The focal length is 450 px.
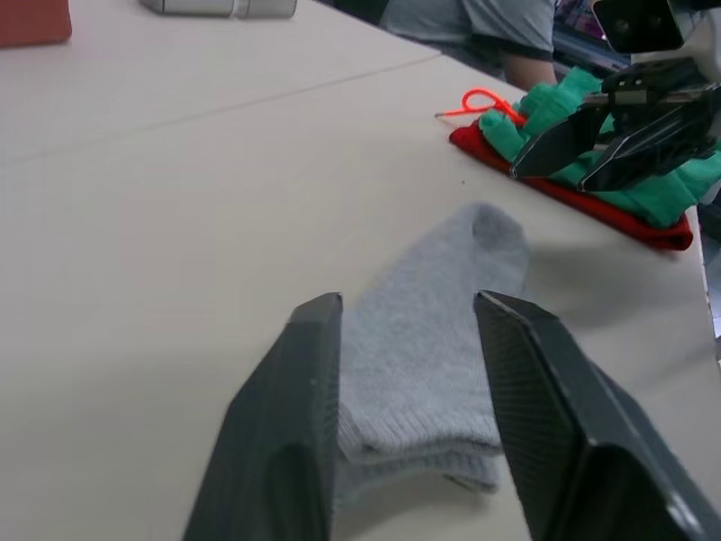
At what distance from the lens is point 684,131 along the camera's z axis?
0.807 ft

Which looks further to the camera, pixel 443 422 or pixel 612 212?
pixel 612 212

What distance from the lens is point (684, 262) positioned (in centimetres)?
38.0

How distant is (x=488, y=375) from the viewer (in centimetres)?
9.2

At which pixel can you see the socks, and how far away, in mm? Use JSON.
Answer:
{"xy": [439, 292], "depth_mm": 224}

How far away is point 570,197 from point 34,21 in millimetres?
465

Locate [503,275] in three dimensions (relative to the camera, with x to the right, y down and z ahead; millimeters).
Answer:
(81, 3, 252)

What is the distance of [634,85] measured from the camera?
26.7 centimetres

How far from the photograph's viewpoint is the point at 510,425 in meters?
0.077

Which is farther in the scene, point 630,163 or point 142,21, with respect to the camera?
point 142,21

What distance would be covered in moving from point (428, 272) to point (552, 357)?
16.6 cm

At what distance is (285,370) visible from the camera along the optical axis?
67 mm

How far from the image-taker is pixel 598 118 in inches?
11.03

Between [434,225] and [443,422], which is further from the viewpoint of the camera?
[434,225]

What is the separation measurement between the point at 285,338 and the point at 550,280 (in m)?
0.259

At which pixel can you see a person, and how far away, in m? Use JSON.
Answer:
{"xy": [496, 21], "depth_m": 0.908}

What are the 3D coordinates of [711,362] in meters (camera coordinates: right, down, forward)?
(0.220, 0.058, 0.273)

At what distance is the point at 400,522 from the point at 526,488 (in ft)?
0.289

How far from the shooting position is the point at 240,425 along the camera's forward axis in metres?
0.061
